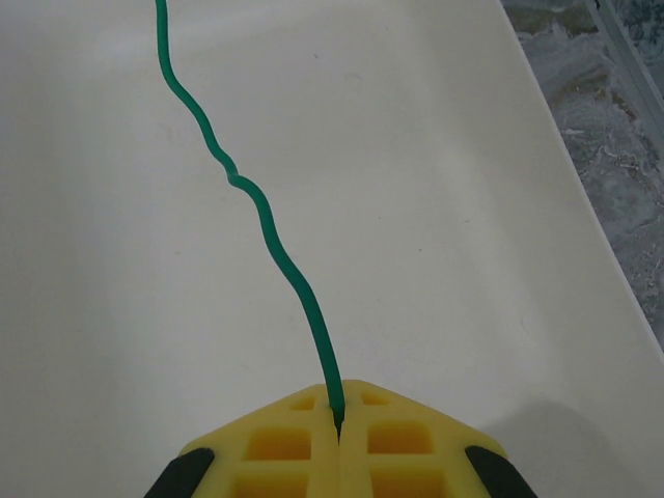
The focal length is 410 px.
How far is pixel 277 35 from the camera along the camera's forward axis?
0.866ft

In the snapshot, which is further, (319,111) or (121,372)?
(319,111)

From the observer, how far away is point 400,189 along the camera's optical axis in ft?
0.80

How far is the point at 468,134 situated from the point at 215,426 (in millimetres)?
215

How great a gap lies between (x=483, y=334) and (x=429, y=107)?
0.463ft

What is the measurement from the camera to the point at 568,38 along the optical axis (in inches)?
10.80

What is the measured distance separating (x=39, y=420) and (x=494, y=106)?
0.942 ft

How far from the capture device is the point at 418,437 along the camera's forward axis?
70 mm

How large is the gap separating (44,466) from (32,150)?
17.5cm

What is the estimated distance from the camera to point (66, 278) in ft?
0.74

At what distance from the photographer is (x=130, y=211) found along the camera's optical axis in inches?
9.27

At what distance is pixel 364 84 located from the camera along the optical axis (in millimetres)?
258

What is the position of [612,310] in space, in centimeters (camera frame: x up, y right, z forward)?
(-2.5, 11.6, 16.6)

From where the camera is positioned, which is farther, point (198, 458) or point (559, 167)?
point (559, 167)

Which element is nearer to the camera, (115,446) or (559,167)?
(559,167)

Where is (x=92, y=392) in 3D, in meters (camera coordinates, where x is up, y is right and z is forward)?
(-0.077, -0.129, 0.215)

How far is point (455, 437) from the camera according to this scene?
66 millimetres

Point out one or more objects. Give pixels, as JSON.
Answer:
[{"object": "green cable", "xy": [272, 233]}]
